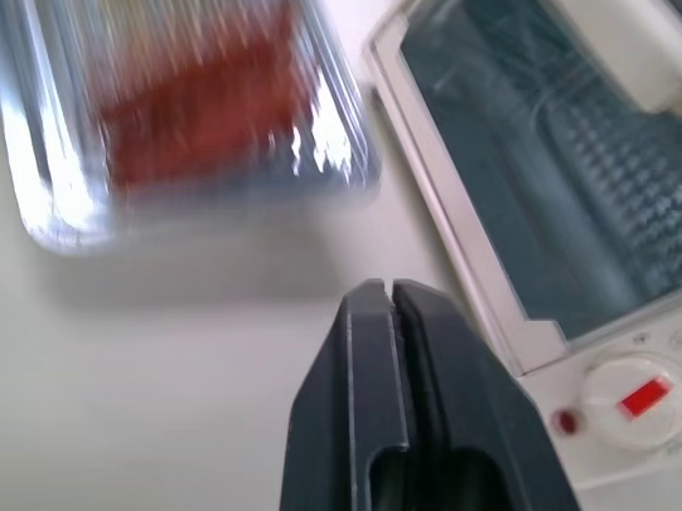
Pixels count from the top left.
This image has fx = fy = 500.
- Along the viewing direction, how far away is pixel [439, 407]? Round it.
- 0.06 meters.
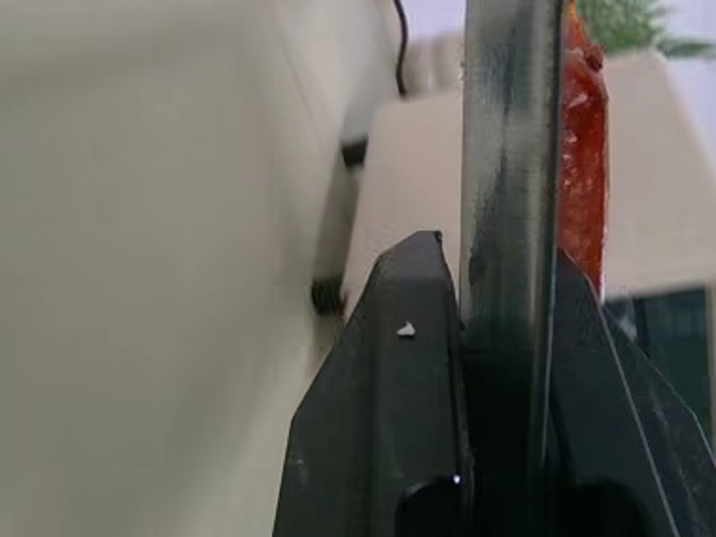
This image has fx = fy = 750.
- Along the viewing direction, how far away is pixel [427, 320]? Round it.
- 0.07 meters.
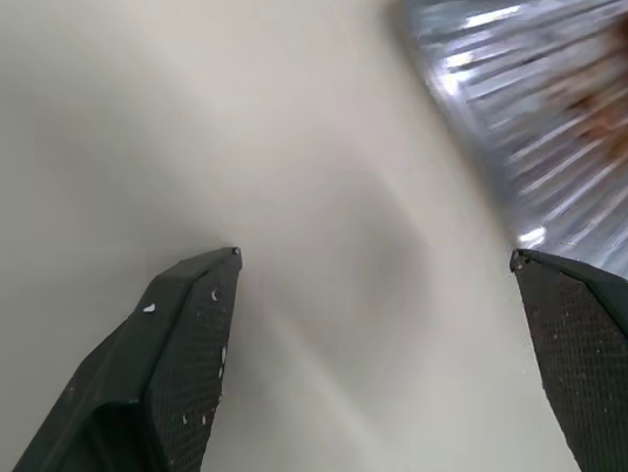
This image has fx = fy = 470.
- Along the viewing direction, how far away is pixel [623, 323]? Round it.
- 0.06 meters.
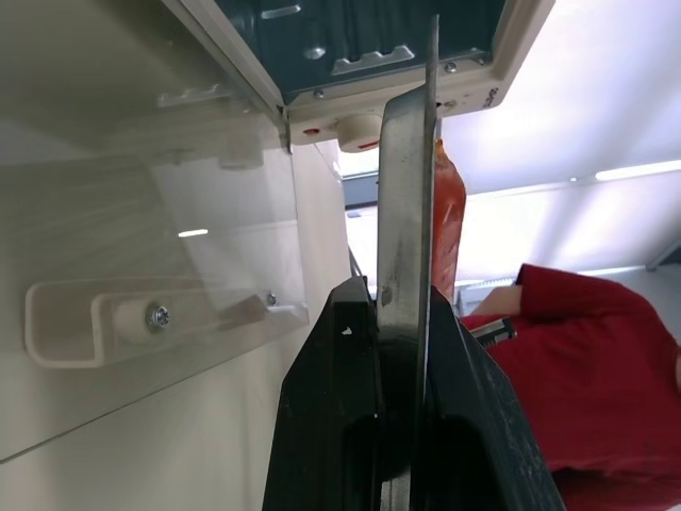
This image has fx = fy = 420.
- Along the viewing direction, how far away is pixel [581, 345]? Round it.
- 0.89 meters.
